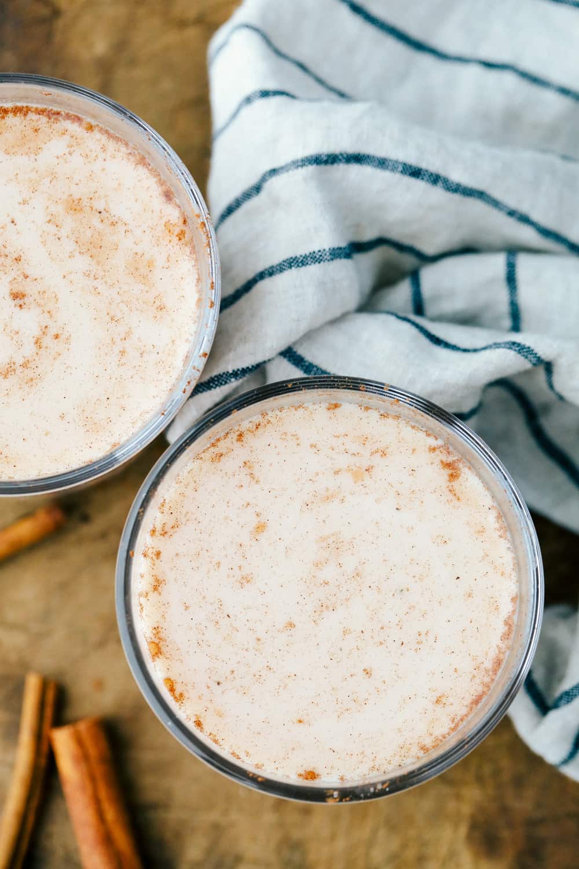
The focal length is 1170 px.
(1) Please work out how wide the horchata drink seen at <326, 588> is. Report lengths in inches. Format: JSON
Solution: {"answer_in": 3.1}
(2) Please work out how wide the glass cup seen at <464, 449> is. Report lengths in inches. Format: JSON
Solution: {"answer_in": 3.3}
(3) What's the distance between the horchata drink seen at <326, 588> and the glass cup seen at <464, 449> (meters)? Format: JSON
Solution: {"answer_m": 0.039}
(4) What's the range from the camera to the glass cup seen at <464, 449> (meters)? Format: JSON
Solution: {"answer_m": 0.236}
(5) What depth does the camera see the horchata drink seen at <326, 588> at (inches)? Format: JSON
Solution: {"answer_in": 9.2}
